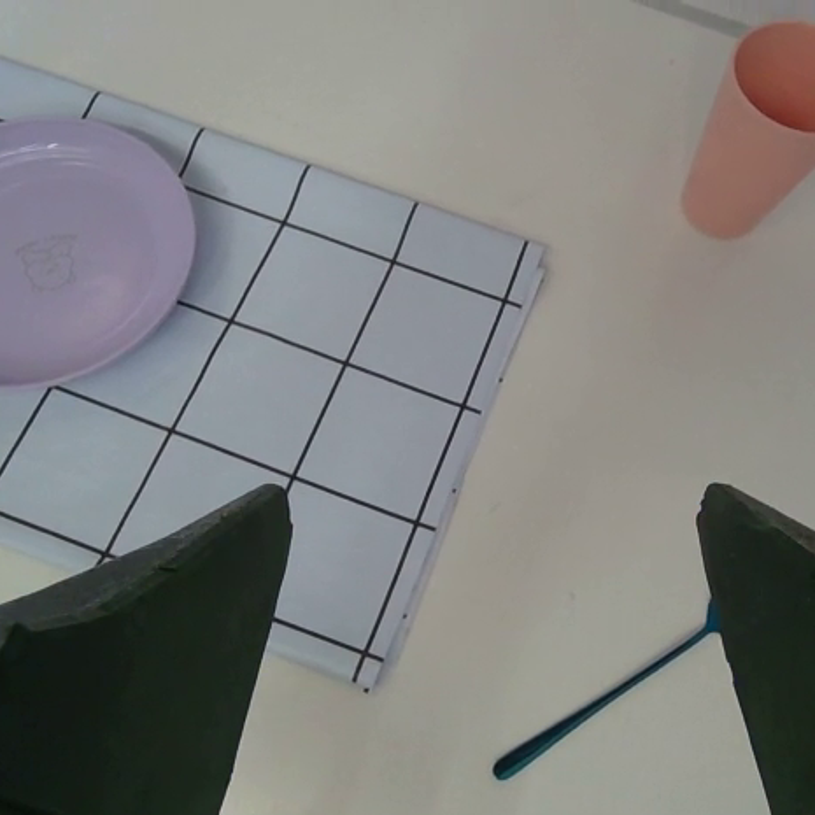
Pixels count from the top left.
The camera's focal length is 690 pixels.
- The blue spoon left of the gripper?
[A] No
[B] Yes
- A
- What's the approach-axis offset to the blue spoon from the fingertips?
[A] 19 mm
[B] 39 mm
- A
